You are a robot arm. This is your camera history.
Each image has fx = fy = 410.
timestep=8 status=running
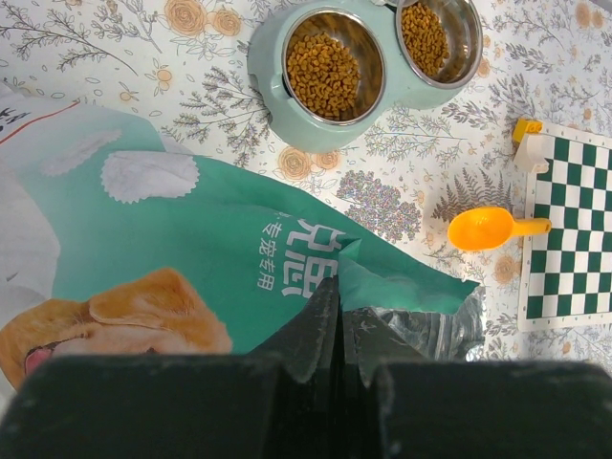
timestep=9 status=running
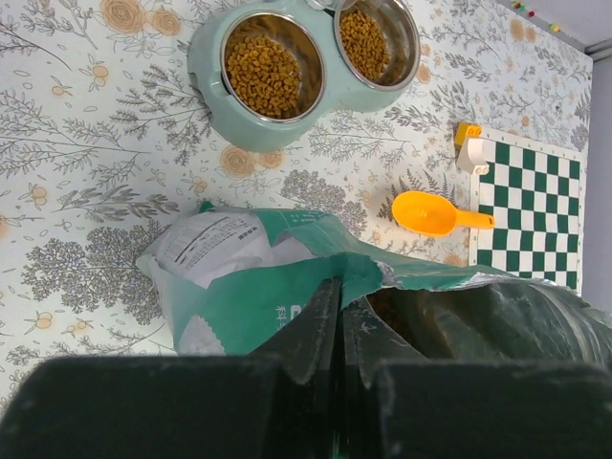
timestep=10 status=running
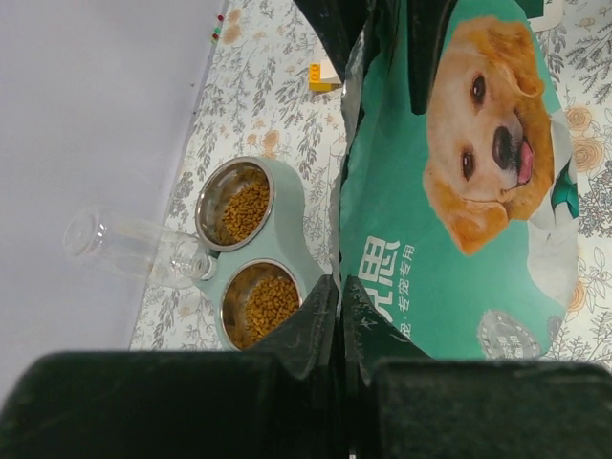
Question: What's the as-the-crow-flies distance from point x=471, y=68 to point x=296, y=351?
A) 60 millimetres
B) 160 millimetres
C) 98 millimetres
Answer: B

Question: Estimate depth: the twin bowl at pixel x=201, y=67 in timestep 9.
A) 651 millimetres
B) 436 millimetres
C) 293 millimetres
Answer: B

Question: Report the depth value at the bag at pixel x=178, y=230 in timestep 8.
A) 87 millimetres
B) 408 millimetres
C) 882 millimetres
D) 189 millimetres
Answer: D

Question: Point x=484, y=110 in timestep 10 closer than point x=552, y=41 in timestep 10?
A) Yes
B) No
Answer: A

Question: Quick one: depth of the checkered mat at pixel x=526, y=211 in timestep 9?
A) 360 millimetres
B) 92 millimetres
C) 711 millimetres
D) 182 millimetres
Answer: C

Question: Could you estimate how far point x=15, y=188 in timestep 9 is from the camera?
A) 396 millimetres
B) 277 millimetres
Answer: A

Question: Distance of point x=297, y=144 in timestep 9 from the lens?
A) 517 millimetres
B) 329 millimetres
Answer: A

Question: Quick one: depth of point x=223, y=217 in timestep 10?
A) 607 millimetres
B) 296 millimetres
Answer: A

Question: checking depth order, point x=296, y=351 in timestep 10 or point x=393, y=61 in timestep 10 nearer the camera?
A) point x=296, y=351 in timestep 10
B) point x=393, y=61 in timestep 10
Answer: A

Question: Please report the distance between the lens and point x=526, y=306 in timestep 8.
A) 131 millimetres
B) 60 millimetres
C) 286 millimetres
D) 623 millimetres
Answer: D

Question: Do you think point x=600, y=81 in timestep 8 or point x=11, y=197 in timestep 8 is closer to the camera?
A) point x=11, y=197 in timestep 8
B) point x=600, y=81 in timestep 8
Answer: A

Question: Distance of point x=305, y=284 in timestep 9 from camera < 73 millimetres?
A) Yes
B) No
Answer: B

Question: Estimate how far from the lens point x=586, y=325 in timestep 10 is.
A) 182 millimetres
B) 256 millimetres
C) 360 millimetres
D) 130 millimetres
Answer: C

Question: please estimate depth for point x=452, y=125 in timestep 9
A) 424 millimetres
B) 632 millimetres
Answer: B

